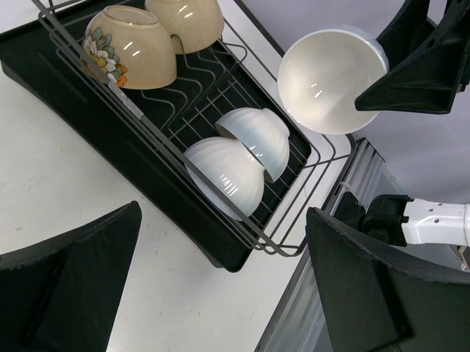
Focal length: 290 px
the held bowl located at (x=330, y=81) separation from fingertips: 23.1 cm.
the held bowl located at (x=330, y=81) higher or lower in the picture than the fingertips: Higher.
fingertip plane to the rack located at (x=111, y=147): 18.6 cm.
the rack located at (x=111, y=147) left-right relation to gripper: Left.
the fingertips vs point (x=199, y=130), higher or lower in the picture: Lower.
